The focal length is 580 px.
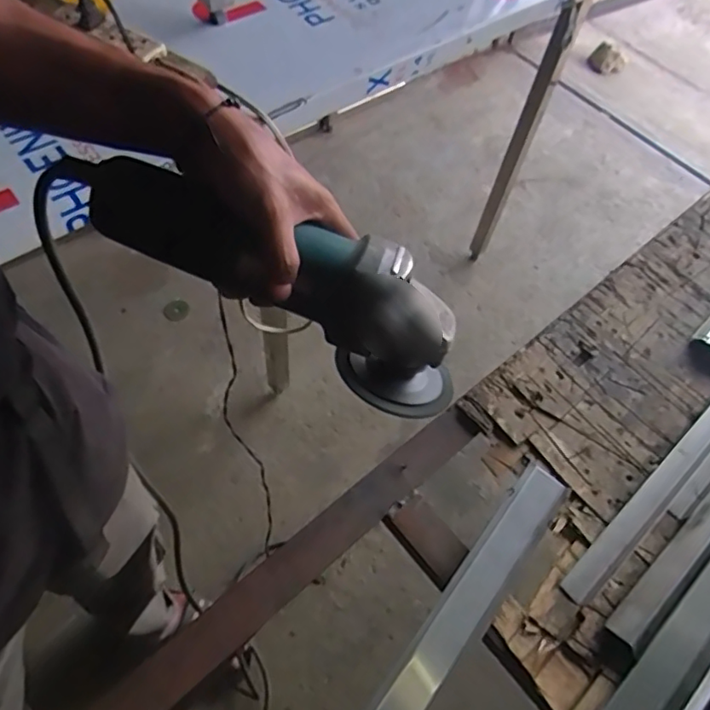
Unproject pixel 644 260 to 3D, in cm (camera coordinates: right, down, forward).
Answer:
(34.4, -11.3, 67.0)

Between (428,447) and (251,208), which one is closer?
(251,208)

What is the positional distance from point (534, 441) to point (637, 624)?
0.161 meters

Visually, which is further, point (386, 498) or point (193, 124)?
point (386, 498)

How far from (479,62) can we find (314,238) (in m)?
2.207

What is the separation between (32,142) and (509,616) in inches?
26.30

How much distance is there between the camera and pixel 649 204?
186.1 centimetres

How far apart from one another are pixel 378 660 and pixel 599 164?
1.692m

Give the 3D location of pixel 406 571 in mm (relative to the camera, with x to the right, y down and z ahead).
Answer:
(106, 443, 1231)

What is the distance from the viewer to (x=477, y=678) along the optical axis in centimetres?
117.4

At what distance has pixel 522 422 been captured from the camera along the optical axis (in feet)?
1.823

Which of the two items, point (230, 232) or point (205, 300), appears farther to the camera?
point (205, 300)

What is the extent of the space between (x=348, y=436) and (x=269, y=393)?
0.703 feet

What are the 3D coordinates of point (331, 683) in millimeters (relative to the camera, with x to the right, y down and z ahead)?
(-42, 607, 1132)

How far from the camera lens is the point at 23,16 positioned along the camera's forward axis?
0.339m

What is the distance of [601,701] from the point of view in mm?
449

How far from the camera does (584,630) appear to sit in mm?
474

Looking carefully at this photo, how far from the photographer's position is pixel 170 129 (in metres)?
0.355

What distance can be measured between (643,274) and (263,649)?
985 millimetres

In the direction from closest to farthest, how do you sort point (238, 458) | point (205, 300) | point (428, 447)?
point (428, 447) < point (238, 458) < point (205, 300)

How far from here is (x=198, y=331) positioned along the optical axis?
148.8 centimetres

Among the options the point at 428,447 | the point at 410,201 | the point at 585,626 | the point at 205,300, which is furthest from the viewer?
the point at 410,201

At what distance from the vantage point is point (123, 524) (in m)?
0.564
